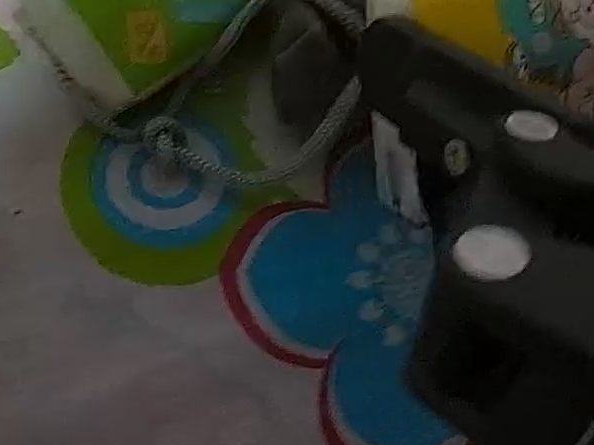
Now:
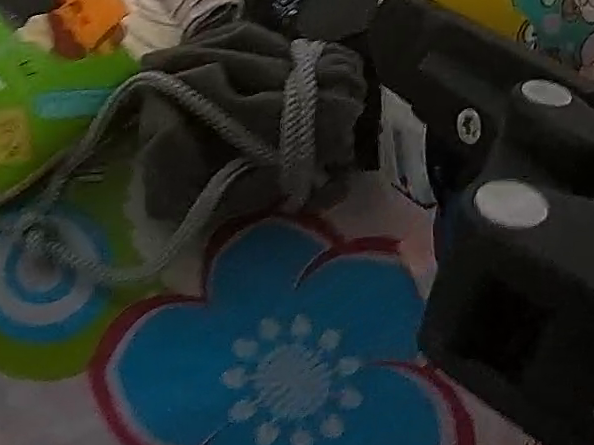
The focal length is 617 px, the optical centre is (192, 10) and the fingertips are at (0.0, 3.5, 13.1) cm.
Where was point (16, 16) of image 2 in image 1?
out of view
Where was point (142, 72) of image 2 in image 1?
out of view
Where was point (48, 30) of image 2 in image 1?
out of view
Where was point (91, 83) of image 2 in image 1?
out of view
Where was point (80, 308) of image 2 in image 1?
[209, 212]
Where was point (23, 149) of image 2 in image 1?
[160, 50]
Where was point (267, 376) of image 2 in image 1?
[391, 279]
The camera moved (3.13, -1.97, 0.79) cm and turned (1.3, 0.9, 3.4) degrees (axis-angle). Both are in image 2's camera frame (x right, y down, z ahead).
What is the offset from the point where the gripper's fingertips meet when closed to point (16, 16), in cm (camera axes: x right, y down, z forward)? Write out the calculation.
Same point in image 1: out of view, so can't triangulate
Estimated depth ≈ 15.6 cm
Right of the camera ≈ -4.6 cm
Down from the camera ≈ 0.2 cm
Offset = (right, down, depth) - fingertips = (-4.6, 0.2, 15.6) - (0.0, 3.5, 13.1) = (-4.6, -3.3, 2.5) cm
Between the fingers? no
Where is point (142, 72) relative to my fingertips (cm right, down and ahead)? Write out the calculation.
Same point in image 1: out of view, so can't triangulate
Estimated depth ≈ 15.3 cm
Right of the camera = (x - centre x) × depth / focal length = (142 - 192) × 15.3 / 617 = -1.2 cm
Down from the camera = (y - centre y) × depth / focal length = (72 - 10) × 15.3 / 617 = 1.5 cm
Offset = (right, down, depth) - fingertips = (-1.2, 1.5, 15.3) - (0.0, 3.5, 13.1) = (-1.2, -2.0, 2.2) cm
Between the fingers? no
